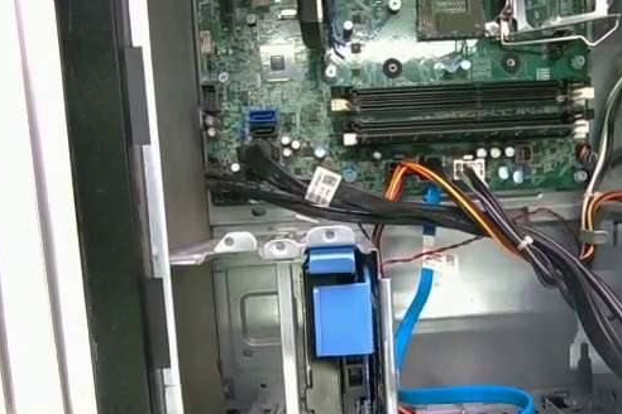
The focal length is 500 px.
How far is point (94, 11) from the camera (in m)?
0.157
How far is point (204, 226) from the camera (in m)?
0.308
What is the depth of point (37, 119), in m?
0.161
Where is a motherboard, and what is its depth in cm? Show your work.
Position in the image: (355, 56)
Opposite edges: (200, 65), (587, 65)
Span in pixels = 587 - 200 = 387 px
True span ≈ 24.4 cm
Distance = focal length × true span / span in pixels = 500 × 24.4 / 387 = 31.5 cm
